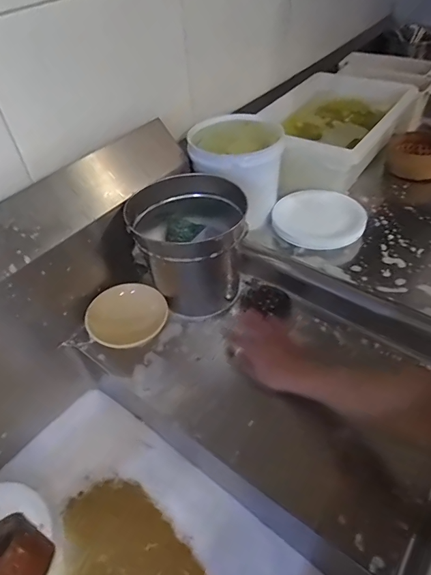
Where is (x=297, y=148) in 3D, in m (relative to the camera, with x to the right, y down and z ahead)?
(0.172, -0.291, 0.834)

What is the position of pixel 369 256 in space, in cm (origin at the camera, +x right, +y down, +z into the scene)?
(30.0, -6.1, 77.7)

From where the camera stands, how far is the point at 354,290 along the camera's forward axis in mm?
709

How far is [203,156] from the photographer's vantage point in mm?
766

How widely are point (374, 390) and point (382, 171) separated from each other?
2.148 ft

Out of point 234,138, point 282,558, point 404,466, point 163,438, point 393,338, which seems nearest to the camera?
point 404,466

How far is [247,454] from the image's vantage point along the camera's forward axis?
57.5cm

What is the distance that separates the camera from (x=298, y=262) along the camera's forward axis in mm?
754

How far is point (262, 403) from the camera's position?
61.2cm

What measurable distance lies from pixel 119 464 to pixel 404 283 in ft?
2.032

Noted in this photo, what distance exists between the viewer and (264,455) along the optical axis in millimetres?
573

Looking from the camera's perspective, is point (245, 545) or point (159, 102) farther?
point (159, 102)

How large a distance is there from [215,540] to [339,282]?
476 mm

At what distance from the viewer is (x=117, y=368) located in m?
0.709

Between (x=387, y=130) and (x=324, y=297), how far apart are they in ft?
1.463

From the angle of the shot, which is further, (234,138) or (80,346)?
(234,138)

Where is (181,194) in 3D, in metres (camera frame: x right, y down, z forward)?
(-0.066, -0.176, 0.758)

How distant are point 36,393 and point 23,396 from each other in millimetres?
23

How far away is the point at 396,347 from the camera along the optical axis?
0.672 meters

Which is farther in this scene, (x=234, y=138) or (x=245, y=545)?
(x=234, y=138)

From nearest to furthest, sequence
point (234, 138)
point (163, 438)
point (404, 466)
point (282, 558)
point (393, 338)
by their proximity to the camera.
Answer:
1. point (404, 466)
2. point (282, 558)
3. point (393, 338)
4. point (163, 438)
5. point (234, 138)

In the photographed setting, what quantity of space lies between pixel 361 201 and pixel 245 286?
0.325 meters

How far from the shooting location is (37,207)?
0.624 m
